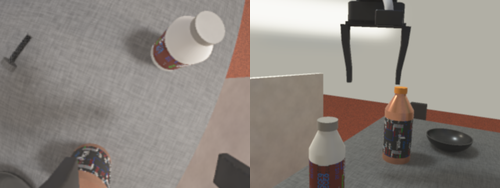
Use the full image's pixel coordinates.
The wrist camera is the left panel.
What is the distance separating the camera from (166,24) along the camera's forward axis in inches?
11.22

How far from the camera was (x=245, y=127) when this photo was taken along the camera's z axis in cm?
61.4

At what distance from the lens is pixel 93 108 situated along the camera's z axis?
0.282m

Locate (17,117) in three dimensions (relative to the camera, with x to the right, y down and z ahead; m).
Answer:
(-0.182, 0.036, 0.276)

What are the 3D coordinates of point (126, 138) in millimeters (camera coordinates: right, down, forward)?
(3, 70, 287)

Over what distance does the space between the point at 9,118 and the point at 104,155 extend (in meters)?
0.177

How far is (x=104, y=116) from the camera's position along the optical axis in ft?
0.931

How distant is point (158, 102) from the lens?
28.8cm

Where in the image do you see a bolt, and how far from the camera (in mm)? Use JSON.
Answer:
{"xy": [16, 53], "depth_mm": 256}

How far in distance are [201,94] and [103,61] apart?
16.8 centimetres

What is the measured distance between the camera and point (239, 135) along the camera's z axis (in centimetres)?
63.0

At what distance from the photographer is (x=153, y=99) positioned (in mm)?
287

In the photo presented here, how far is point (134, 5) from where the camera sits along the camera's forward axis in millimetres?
281
